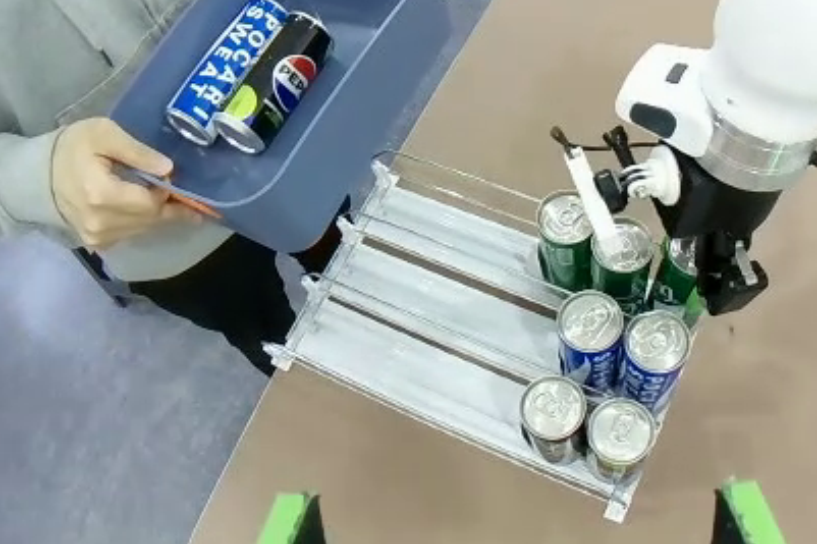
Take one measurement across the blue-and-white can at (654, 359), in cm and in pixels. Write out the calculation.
Physical size ~ 4.5 cm
Opposite edges: (625, 347), (679, 370)
Apparent size = sqrt((679 - 625)**2 + (370 - 347)**2) = 59 px
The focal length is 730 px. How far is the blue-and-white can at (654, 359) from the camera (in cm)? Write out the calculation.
Distance from the camera = focal length * physical size / apparent size = 730 * 4.5 / 59 = 55.7 cm
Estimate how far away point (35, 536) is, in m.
1.501
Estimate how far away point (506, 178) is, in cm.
79.5
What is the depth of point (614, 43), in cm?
86.6
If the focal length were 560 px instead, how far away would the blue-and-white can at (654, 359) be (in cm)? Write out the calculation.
Distance from the camera = focal length * physical size / apparent size = 560 * 4.5 / 59 = 42.7 cm
